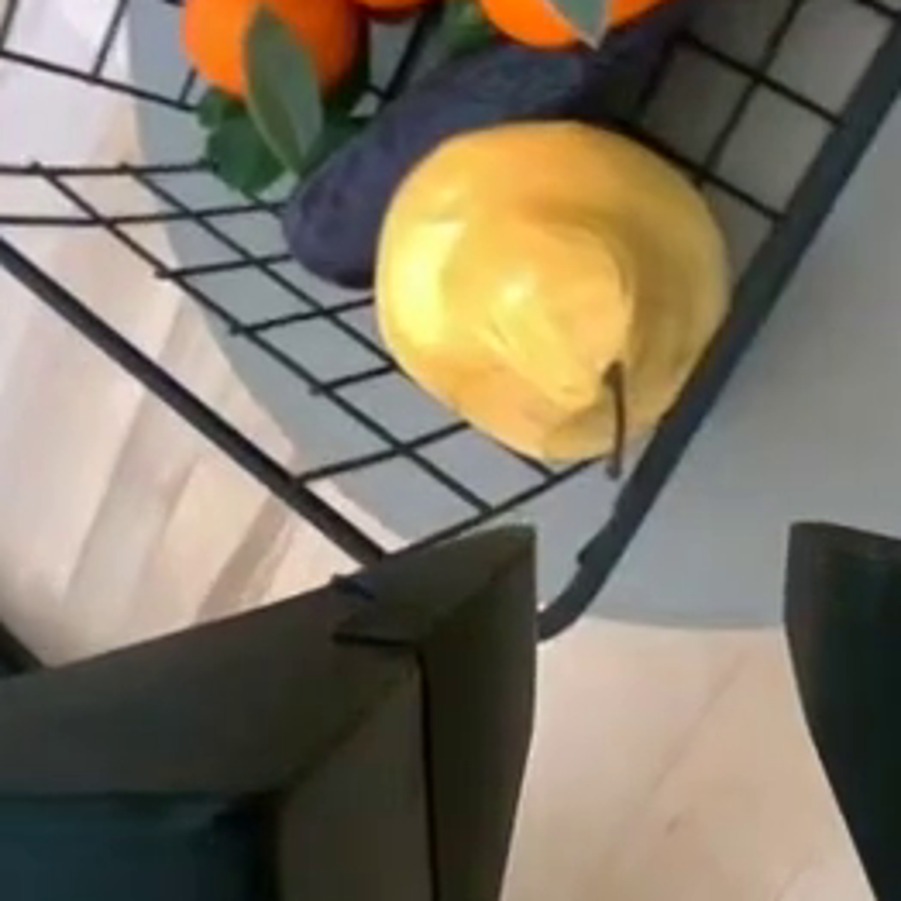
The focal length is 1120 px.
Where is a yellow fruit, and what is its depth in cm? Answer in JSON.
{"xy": [555, 252], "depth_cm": 21.4}
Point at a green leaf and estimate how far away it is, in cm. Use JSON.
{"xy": [280, 67], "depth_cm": 27.8}
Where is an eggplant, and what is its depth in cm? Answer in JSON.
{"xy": [510, 84], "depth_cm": 25.8}
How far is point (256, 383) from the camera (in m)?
0.379
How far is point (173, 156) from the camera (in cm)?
38.9
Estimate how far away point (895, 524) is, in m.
0.296
